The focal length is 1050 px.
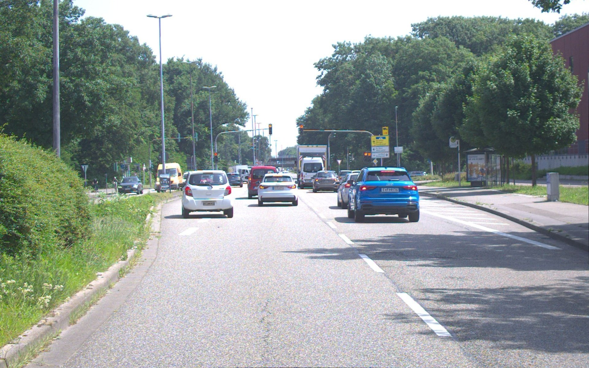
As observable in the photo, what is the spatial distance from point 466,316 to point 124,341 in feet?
12.0

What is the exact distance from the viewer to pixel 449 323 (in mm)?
10427

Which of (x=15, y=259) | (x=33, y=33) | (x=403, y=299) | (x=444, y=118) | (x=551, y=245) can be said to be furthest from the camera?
(x=444, y=118)

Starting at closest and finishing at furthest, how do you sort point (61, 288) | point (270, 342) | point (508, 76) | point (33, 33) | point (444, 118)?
point (270, 342), point (61, 288), point (33, 33), point (508, 76), point (444, 118)

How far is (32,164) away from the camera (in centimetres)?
1211

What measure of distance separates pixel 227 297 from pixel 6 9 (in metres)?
41.2

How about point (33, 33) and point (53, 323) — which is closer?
point (53, 323)

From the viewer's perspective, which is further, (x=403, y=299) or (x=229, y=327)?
(x=403, y=299)

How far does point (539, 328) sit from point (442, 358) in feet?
6.85

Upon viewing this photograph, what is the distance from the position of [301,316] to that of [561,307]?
3008 millimetres

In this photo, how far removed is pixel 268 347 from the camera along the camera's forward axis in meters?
8.87

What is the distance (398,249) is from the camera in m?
20.2

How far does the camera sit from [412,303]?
11814mm

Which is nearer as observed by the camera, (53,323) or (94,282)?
(53,323)

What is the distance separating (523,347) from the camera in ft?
29.3

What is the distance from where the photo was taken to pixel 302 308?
11.3 m

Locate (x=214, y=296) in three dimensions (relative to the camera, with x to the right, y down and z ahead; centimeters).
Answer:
(-92, 136, 1238)

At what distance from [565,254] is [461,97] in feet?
168

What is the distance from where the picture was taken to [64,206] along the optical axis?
1335 cm

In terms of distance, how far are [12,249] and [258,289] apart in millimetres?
3267

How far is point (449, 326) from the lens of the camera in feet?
32.8

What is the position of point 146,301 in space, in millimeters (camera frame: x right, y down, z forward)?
(-1658, 1366, 11954)

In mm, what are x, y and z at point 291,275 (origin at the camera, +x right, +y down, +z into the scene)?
(-17, 1348, 14912)
